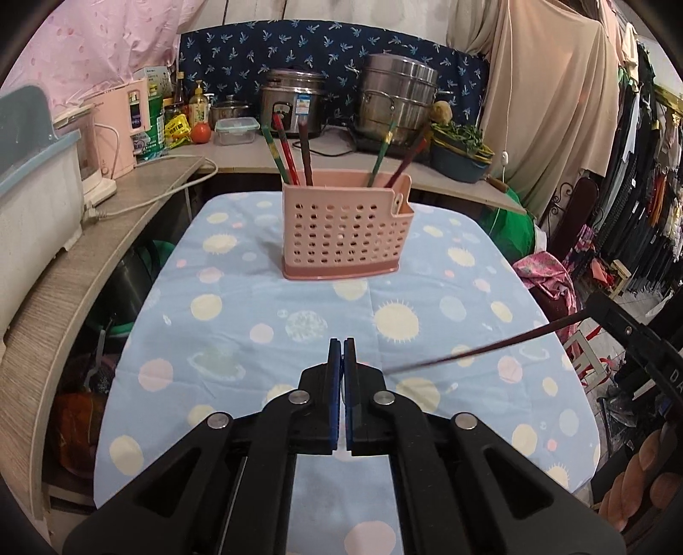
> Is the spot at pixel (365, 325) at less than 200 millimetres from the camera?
No.
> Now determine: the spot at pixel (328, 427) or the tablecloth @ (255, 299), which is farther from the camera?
It's the tablecloth @ (255, 299).
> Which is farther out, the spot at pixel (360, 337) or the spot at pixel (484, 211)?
The spot at pixel (484, 211) lies farther out.
